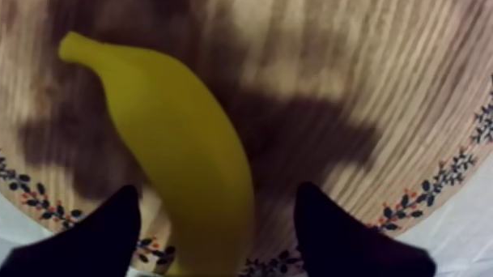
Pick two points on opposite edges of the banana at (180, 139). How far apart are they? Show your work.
Actual span ≈ 3.2 cm
Endpoints: (138, 160), (227, 116)
Apparent span = √((227 − 138)² + (160 − 116)²) = 99 px
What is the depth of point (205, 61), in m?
0.11
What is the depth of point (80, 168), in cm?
13.5
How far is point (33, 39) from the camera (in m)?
0.11
